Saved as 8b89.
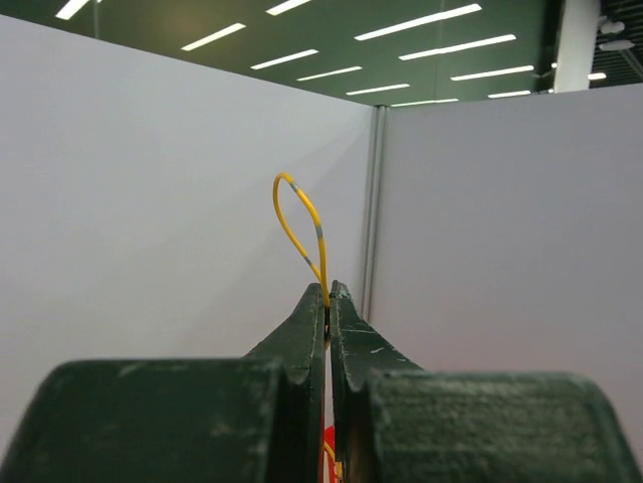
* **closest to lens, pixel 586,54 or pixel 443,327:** Pixel 443,327.
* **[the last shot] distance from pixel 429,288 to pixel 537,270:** 26 centimetres.
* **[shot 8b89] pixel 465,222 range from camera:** 93 centimetres.
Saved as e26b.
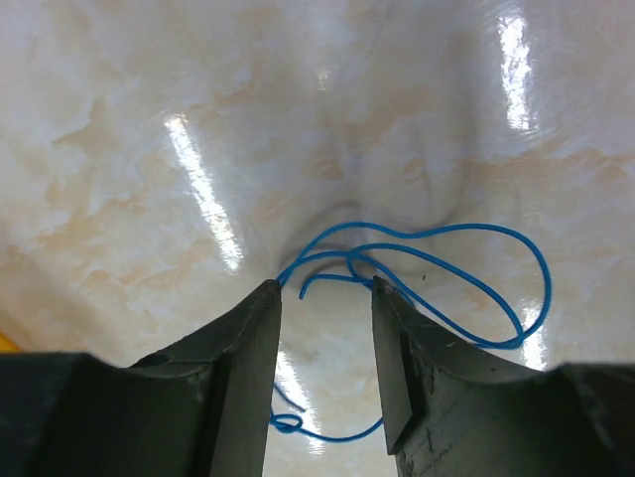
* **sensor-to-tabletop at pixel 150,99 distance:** 13 centimetres.
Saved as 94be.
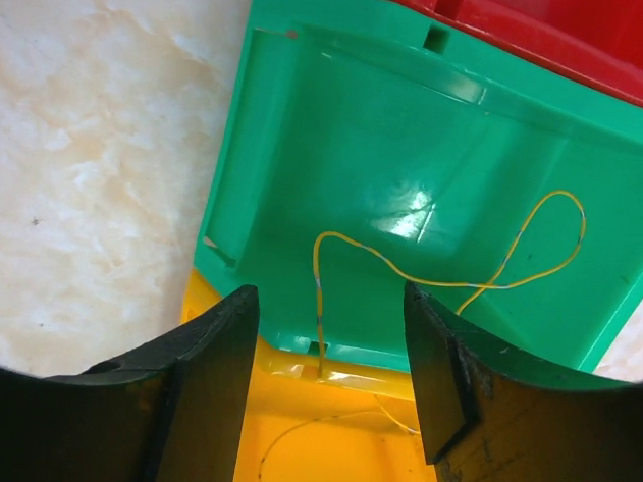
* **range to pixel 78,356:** 23 centimetres.
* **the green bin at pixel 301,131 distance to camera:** 20 centimetres.
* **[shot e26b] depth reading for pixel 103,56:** 12 centimetres.
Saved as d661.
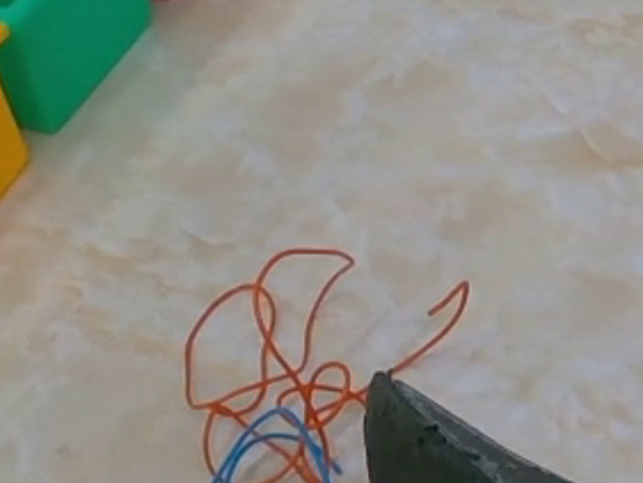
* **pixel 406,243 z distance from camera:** 39 centimetres.
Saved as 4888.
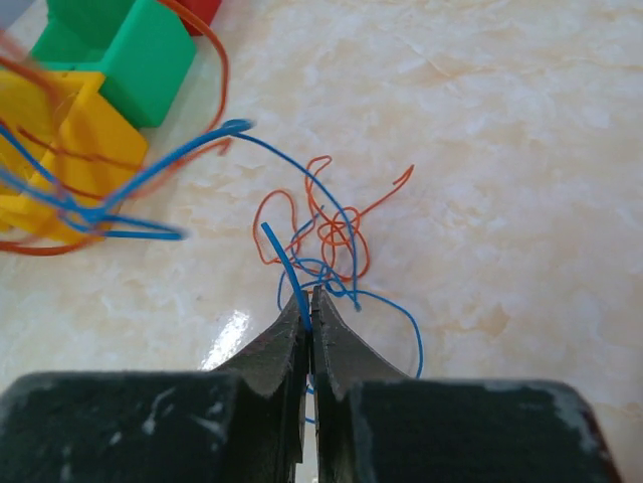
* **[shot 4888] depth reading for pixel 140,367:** 28 centimetres.
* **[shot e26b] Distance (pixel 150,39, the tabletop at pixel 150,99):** 2 centimetres.
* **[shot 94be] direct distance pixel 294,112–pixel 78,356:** 19 centimetres.
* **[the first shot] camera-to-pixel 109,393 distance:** 3 centimetres.
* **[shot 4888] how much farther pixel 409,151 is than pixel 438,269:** 4 centimetres.
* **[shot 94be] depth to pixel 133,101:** 18 centimetres.
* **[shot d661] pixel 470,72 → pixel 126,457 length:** 26 centimetres.
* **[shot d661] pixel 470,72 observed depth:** 46 centimetres.
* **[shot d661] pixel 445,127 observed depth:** 44 centimetres.
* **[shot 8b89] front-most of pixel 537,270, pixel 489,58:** Pixel 537,270.
